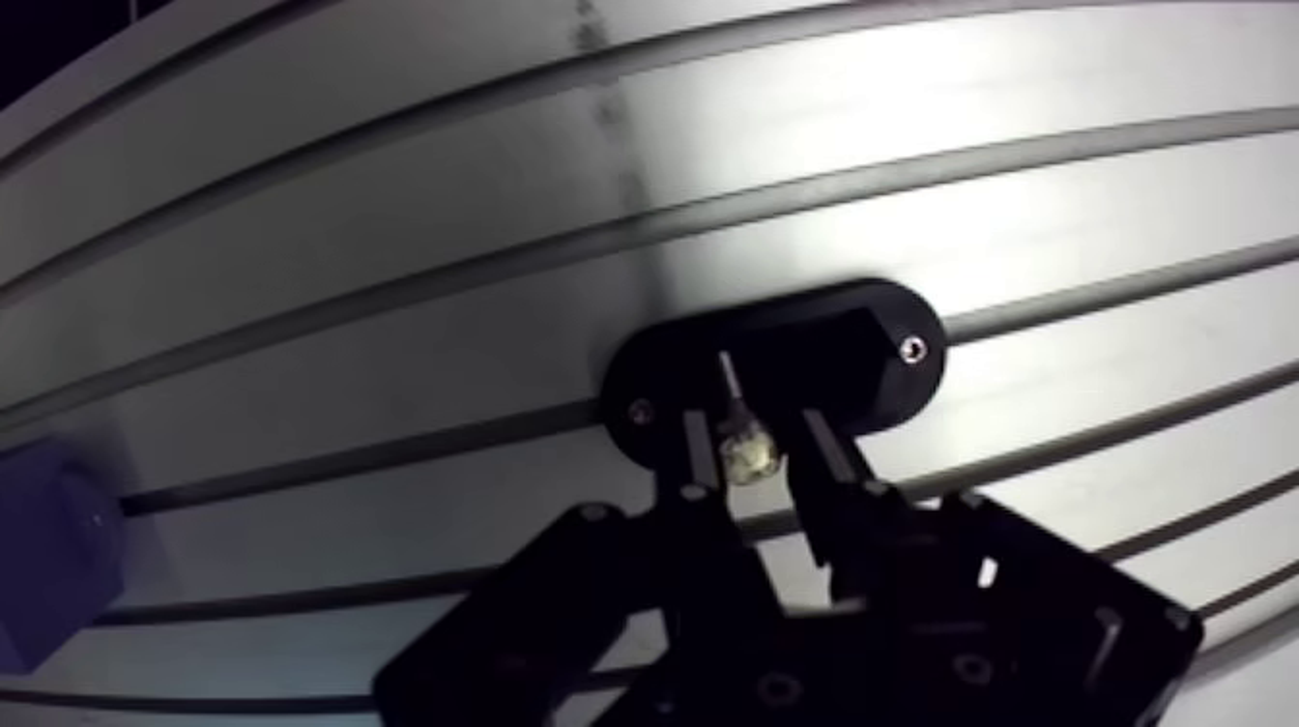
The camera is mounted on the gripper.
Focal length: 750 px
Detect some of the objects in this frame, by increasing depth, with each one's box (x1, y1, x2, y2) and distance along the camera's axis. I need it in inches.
1. black oval plastic base: [599, 278, 947, 468], 8.1 in
2. purple plastic block: [0, 441, 124, 675], 9.0 in

